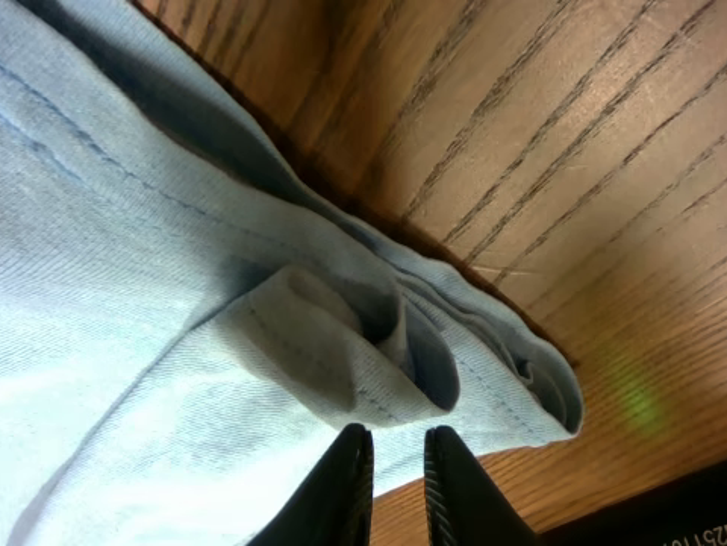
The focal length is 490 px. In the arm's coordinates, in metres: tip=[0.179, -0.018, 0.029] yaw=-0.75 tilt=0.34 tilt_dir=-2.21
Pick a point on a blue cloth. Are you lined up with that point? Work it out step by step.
Blue cloth: at (174, 319)
Spot straight below the gripper: (393, 345)
Offset right in the image ≈ -0.052 m
Offset up in the image ≈ 0.000 m
Image right, in the arm's axes = (cos(yaw), sin(yaw)) = (cos(-0.75), sin(-0.75)) = (0.732, -0.682)
Image up, in the arm's axes = (-sin(yaw), cos(yaw)) = (0.682, 0.732)
Move = offset right × image right + offset up × image up = -0.052 × (0.732, -0.682) + 0.000 × (0.682, 0.732) = (-0.038, 0.035) m
Goal = tip + move = (0.179, -0.018) + (-0.038, 0.035) = (0.141, 0.017) m
Distance to move = √((-0.038)² + 0.035²) = 0.052 m
Lined up (within 0.02 m)? 0.052 ≥ 0.02, so no
